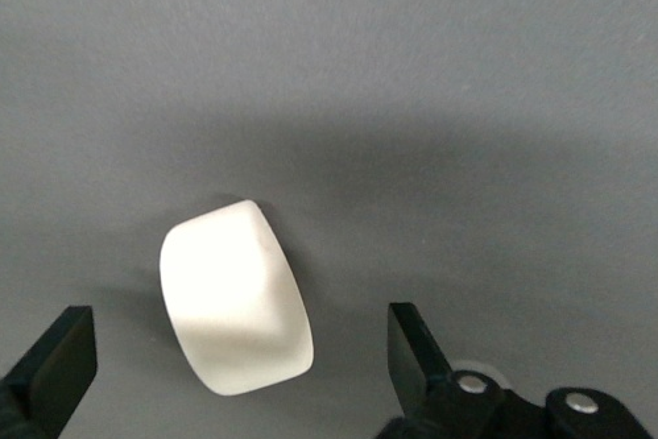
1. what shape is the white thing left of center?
It's a four-sided shape with rounded corners and slightly bulging sides.
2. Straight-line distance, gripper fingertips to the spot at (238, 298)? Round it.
Distance from the claw tips to the spot at (238, 298) is estimated at 2 cm.
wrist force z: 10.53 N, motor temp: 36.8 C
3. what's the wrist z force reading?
The wrist z force reads 10.53 N.
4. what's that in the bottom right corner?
It's a black gripper finger with two silver screw or pin heads on it.
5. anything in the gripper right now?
No, nothing held
